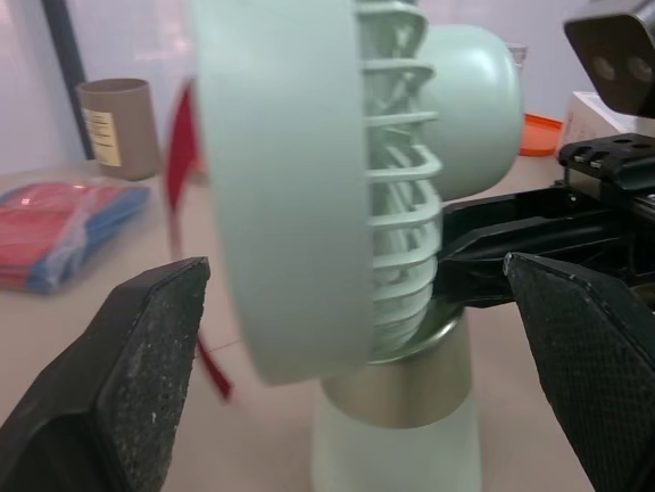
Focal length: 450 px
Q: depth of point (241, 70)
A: 0.075 metres
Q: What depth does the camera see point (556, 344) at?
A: 0.082 metres
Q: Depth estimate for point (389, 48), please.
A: 0.083 metres
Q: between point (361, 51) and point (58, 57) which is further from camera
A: point (58, 57)
